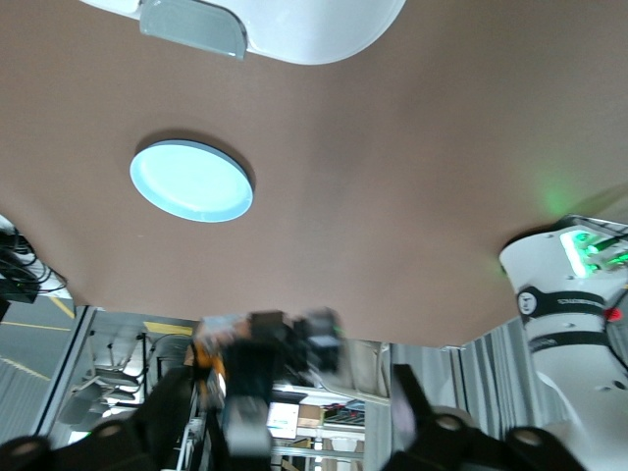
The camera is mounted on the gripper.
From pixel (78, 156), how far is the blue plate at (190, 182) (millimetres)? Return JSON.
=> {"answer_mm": 169}
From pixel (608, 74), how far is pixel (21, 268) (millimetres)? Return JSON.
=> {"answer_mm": 1182}
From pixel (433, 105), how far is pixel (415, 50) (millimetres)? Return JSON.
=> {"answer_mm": 78}
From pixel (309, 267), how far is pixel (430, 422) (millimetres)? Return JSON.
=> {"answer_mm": 723}
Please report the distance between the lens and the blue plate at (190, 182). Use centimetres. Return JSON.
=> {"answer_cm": 60.7}
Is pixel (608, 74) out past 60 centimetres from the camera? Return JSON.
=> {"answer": false}
